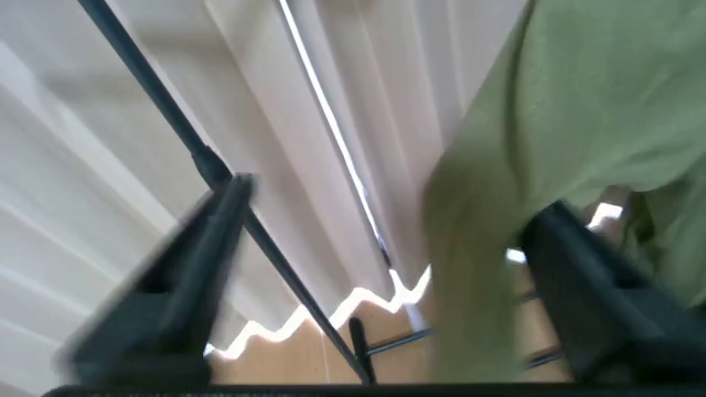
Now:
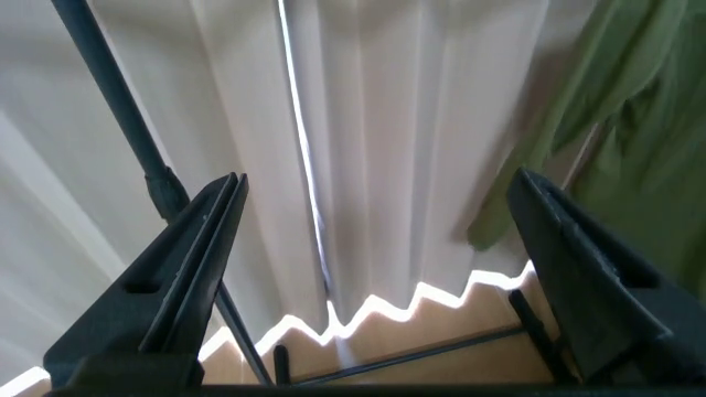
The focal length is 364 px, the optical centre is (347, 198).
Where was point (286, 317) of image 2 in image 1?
[355, 289]
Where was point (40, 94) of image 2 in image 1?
[117, 118]
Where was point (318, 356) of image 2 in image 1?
[391, 323]
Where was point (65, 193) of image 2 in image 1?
[149, 197]
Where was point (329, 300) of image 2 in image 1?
[392, 270]
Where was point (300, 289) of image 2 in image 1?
[361, 261]
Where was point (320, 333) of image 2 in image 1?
[389, 301]
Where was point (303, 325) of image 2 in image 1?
[373, 296]
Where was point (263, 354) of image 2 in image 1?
[338, 327]
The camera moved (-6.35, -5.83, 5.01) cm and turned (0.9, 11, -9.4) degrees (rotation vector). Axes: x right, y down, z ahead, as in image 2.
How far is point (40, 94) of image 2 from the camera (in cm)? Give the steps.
Match in image 1: (117, 118)
Lens distortion: small
Without the rotation = (117, 118) rotated by (-0.9, -11, 9.4) degrees = (26, 64)
Parallax in y = 64 - 94 = -30 px
Pixels from centre = 64 - 198 = -134 px
Depth = (focal length · move down - pixels from centre · move ahead) / parallax = (364 · (-5.83) - (-134) · 5.01) / (-30) = (-2122.12 - (-671.34)) / (-30) = -1450.78 / (-30) = 48.4 cm
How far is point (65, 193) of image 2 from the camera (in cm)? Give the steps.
Match in image 1: (149, 197)
Lens distortion: small
Without the rotation = (149, 197) rotated by (-0.9, -11, 9.4) degrees = (50, 160)
Parallax in y = 160 - 193 = -33 px
Pixels from centre = 160 - 198 = -38 px
Depth = (focal length · move down - pixels from centre · move ahead) / parallax = (364 · (-5.83) - (-38) · 5.01) / (-33) = (-2122.12 - (-190.38)) / (-33) = -1931.74 / (-33) = 58.5 cm
